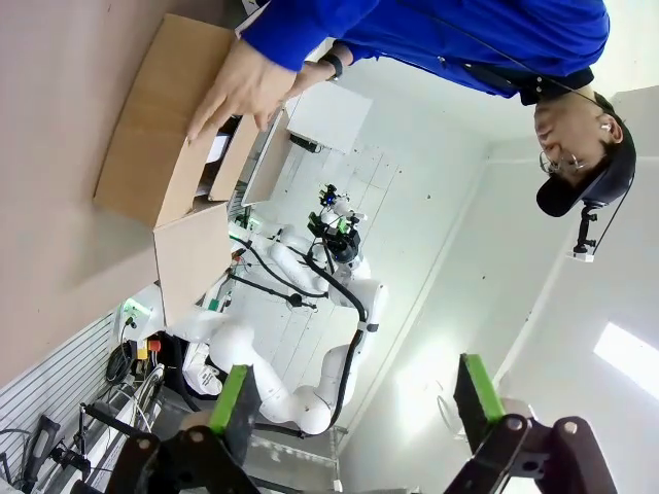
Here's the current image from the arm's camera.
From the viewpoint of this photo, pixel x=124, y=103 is 39.4 centimetres away.
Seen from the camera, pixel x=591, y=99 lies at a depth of 50.4 centimetres.
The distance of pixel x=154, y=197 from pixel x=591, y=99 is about 72.2 centimetres.
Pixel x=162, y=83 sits 38.4 centimetres from the camera.
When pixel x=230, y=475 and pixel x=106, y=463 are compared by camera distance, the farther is pixel x=106, y=463.
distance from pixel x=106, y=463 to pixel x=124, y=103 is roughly 97.1 centimetres
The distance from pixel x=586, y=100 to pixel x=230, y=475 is 72.9 centimetres.
